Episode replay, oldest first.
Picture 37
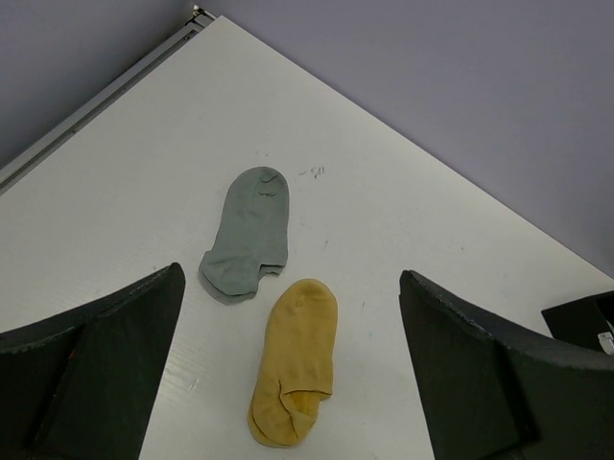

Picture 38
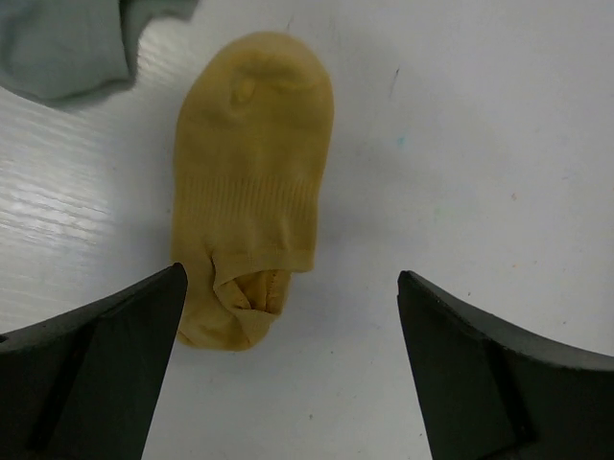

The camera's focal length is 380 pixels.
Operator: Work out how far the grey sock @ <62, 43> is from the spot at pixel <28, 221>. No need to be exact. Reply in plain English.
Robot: Close to 78 millimeters.
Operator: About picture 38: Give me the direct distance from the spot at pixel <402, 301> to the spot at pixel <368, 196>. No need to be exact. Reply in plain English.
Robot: About 90 millimeters apart.
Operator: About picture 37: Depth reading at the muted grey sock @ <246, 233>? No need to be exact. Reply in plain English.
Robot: Somewhere near 412 millimeters.
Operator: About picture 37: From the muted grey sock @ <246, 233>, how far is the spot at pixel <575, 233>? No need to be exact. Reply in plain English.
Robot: Estimated: 574 millimeters.
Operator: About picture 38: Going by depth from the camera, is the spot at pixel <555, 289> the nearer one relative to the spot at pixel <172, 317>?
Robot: No.
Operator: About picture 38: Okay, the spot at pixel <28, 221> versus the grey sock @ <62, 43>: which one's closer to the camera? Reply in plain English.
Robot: Closer: the grey sock @ <62, 43>
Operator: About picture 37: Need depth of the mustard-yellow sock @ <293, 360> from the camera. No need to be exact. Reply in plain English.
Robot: The depth is 367 millimeters.
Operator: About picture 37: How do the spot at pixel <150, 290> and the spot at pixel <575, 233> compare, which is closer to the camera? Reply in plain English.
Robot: The spot at pixel <150, 290> is closest.
